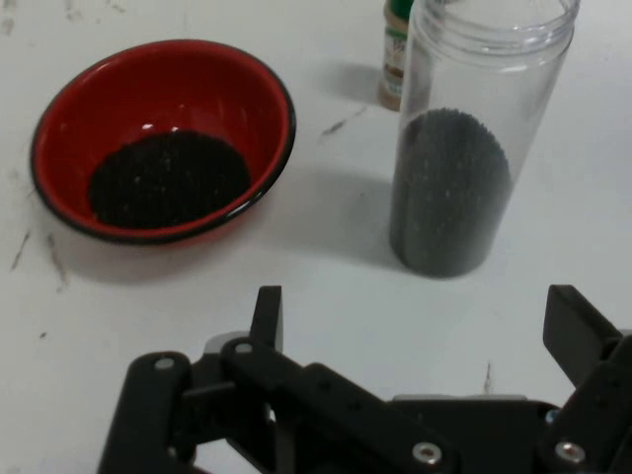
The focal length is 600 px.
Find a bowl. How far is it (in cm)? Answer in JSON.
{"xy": [163, 139], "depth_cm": 41.1}
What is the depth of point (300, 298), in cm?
35.8
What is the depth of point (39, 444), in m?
0.32
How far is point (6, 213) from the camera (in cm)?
40.1
